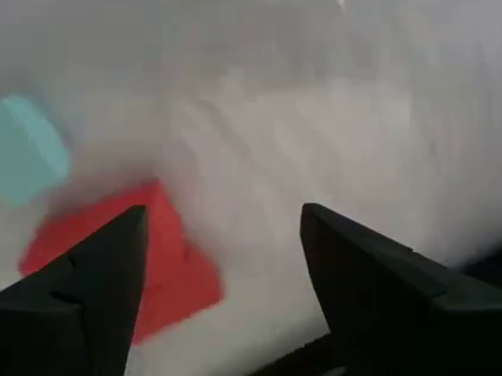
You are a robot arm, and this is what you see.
1. Relative to the claw's center line in the wrist camera, how far up or down is the mint-teal block at (8, 146)? Reply in plain English.
0.001 m up relative to the gripper axis.
2. Tell me the gap between the fingertips and the red block at (158, 250). Reply in plain English.
Looks like 0.062 m.
3. In this picture, the mint-teal block at (8, 146) is left of the gripper or right? Reply in plain English.
For the mint-teal block at (8, 146), it's left.
